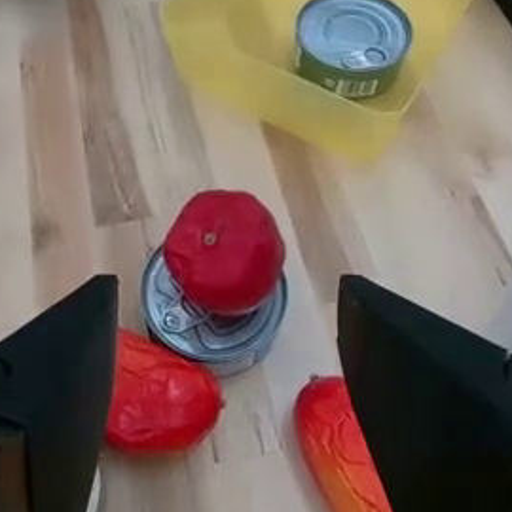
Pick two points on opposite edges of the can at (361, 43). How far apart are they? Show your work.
Physical size ~ 8.3 cm
Endpoints: (296, 43), (410, 43)
Apparent size = 410 - 296 = 114 px
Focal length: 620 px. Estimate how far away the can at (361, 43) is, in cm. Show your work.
Depth = focal length * physical size / apparent size = 620 * 8.3 / 114 = 45.1 cm
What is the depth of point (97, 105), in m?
0.483
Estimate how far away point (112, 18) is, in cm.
53.4
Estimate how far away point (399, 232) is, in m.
0.412
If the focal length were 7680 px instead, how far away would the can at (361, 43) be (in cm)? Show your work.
Depth = focal length * physical size / apparent size = 7680 * 8.3 / 114 = 559.2 cm
